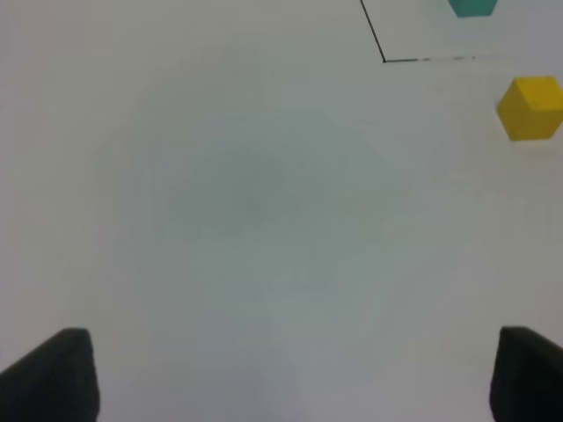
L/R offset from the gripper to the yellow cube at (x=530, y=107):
Right 8.2 inches
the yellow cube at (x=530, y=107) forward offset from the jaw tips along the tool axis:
14.0 inches
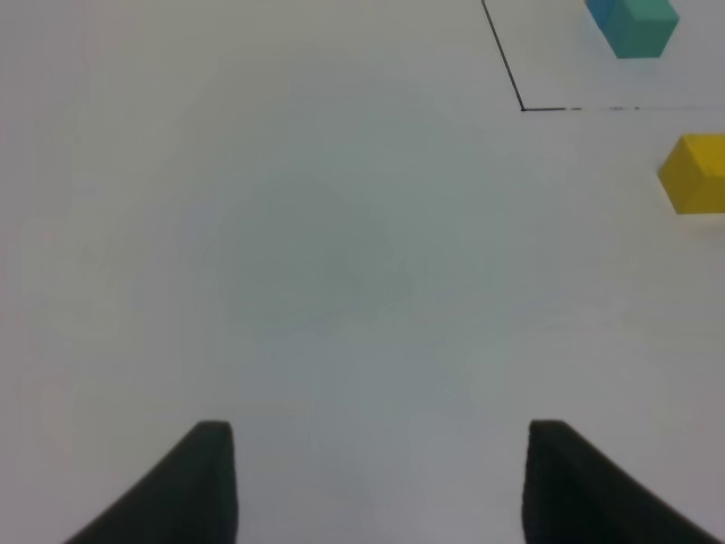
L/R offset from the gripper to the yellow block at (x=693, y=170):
Right 8.6 inches
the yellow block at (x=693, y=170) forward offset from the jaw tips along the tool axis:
14.1 inches
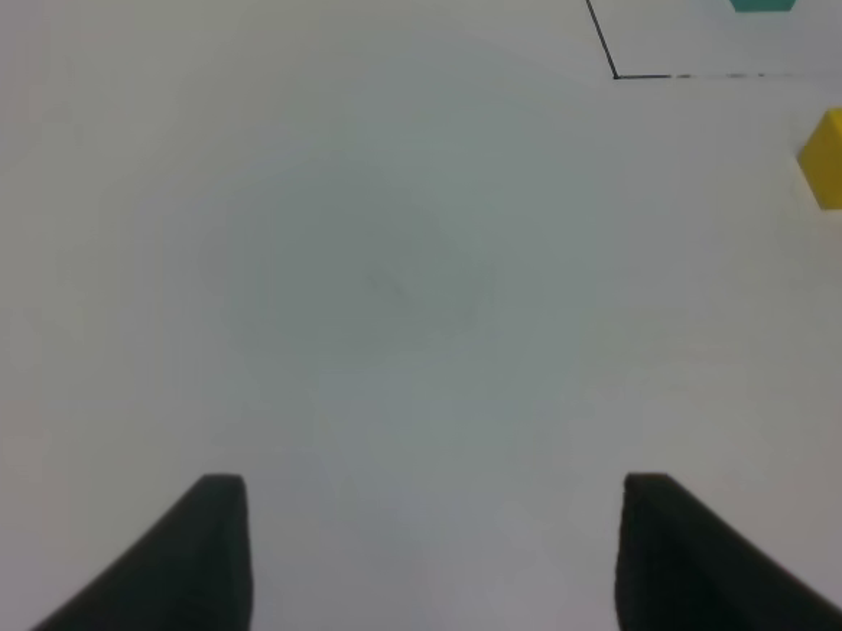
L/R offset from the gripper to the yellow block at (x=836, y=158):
Right 8.7 inches
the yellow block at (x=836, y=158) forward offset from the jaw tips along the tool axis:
14.1 inches
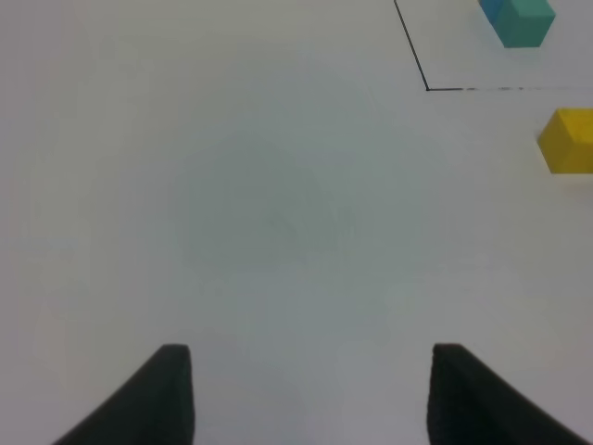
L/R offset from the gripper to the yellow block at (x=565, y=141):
Right 8.6 inches
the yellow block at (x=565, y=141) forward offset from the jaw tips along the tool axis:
14.2 inches
